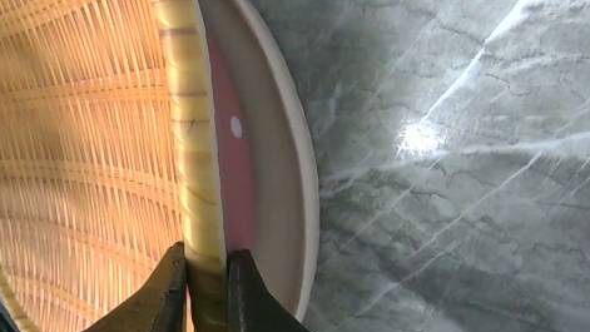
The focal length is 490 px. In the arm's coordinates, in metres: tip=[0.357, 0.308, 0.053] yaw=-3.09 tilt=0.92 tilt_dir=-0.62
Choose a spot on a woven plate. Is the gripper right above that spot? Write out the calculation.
Woven plate: at (67, 23)
Spot straight below the gripper: (263, 235)
Error right in the image ≈ -0.079 m
Error up in the image ≈ 0.066 m
Image right, in the arm's axes = (cos(yaw), sin(yaw)) = (cos(-3.09), sin(-3.09)) = (-0.999, -0.052)
Image up, in the arm's axes = (-sin(yaw), cos(yaw)) = (0.052, -0.999)
Move = error right × image right + error up × image up = -0.079 × (-0.999, -0.052) + 0.066 × (0.052, -0.999) = (0.082, -0.062) m
Target = tip + move = (0.357, 0.308) + (0.082, -0.062) = (0.439, 0.246) m
Length of the move = √(0.082² + (-0.062)²) = 0.103 m
Lined up (within 0.02 m)? 0.103 ≥ 0.02, so no
